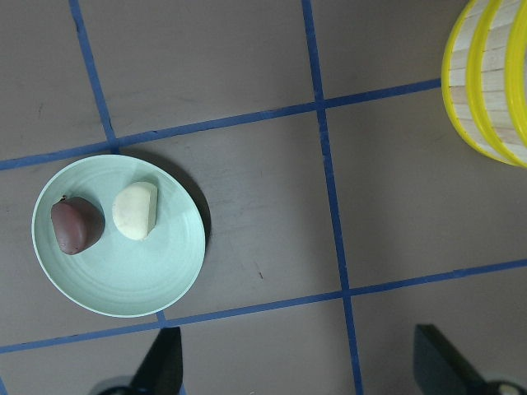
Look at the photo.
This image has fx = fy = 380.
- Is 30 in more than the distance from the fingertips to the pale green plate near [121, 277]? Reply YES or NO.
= YES
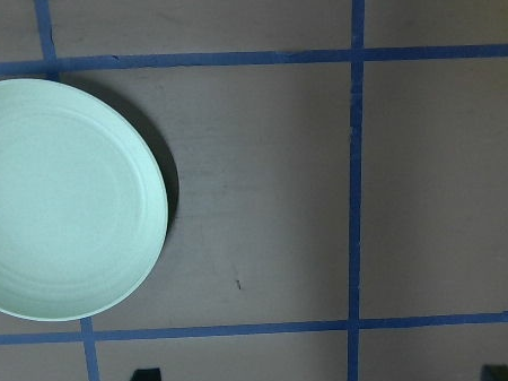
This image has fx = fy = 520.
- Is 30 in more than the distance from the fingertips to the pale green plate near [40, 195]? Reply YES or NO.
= YES
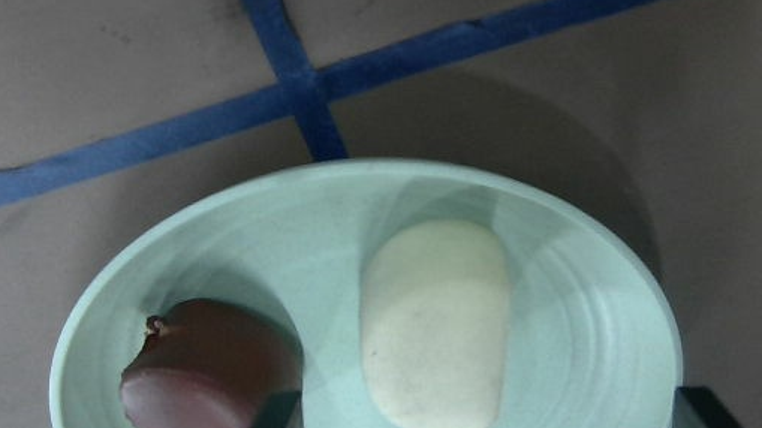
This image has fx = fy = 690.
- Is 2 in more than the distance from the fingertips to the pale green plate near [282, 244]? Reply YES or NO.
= NO
